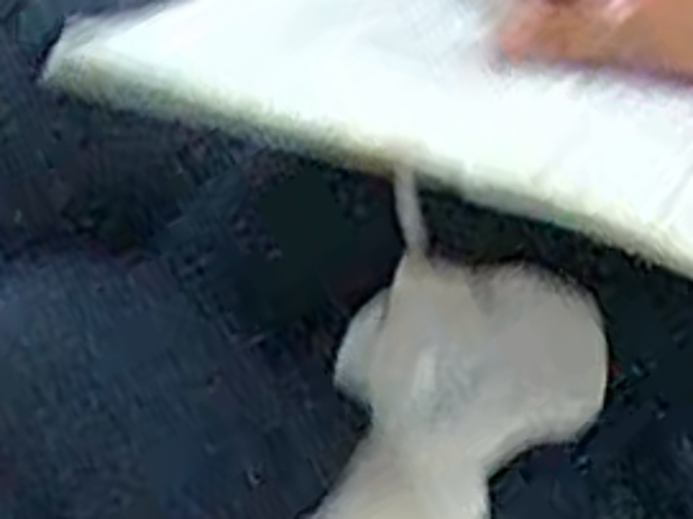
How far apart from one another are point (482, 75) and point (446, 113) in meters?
0.035

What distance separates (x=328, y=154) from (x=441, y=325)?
2.90 inches

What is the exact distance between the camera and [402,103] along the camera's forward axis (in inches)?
22.38

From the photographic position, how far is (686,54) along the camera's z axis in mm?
611

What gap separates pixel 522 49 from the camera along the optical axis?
0.604m

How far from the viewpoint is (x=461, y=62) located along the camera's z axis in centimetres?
59.7

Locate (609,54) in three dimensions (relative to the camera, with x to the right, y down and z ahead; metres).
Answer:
(0.104, -0.081, 0.598)

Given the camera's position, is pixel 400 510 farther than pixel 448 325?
No

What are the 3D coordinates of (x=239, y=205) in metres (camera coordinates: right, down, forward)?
(-0.039, -0.019, 0.549)

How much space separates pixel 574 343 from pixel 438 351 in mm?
47

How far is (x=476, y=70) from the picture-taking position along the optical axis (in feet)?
1.965

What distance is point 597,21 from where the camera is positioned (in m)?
0.608

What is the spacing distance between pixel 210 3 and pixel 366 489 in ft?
0.729

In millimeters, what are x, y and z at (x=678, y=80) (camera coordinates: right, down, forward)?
(132, -71, 599)

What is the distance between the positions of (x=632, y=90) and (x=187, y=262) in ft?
0.605

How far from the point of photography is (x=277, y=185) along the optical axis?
54.6 cm

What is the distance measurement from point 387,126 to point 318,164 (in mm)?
29

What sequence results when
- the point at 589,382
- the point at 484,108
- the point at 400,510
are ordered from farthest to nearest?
1. the point at 484,108
2. the point at 589,382
3. the point at 400,510

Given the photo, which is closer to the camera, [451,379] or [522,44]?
[451,379]

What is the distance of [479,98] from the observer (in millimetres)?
580

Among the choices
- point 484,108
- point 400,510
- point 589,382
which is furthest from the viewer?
point 484,108

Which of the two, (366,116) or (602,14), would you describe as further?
(602,14)

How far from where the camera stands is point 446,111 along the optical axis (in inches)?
22.42
